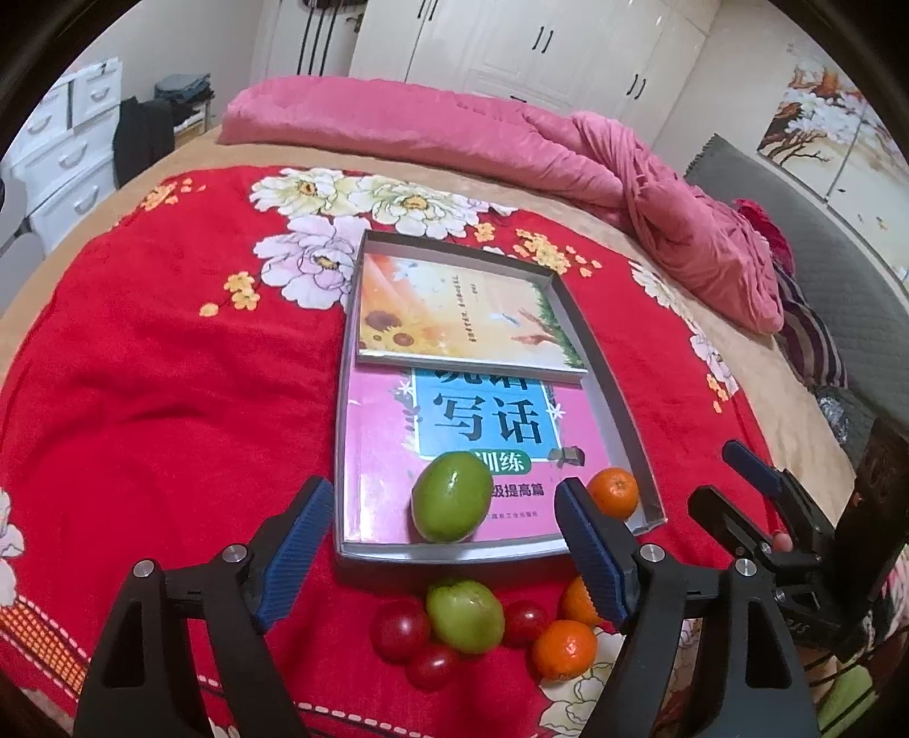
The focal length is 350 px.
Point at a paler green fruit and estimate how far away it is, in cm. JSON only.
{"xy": [453, 493], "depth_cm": 17.6}
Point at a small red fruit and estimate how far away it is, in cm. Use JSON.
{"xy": [399, 631], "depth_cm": 14.5}
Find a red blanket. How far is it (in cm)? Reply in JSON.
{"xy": [171, 388], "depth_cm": 19.2}
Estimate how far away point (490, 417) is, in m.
0.26
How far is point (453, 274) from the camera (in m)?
0.35
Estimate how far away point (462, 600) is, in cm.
15.8
